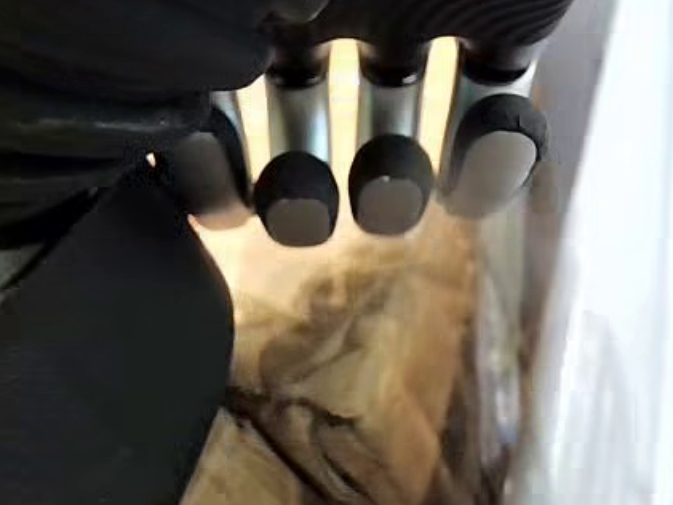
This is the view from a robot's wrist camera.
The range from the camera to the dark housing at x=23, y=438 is 66 mm.
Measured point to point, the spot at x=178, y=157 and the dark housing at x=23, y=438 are 51 mm apart.
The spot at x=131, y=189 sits 84 mm from the camera.
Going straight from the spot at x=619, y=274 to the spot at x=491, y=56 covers 61 mm.
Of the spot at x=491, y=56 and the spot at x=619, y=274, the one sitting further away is the spot at x=619, y=274.
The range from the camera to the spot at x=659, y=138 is 139 mm.
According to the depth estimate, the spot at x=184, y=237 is 94 mm from the camera.
